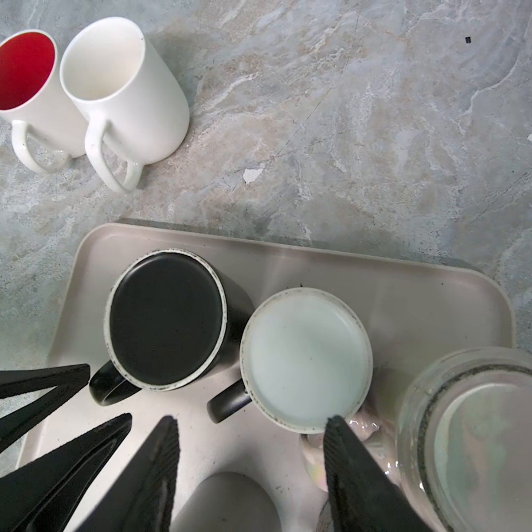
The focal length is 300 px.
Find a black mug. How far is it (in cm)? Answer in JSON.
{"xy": [177, 309], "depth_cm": 17.9}
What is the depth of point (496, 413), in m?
0.121
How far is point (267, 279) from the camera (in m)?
0.270
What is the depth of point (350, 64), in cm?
30.5
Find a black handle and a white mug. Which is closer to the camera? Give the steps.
Black handle: at (111, 389), depth: about 19.3 cm
White mug: at (150, 128), depth: about 27.6 cm
Depths: 19.3 < 27.6
Closer to the camera: black handle
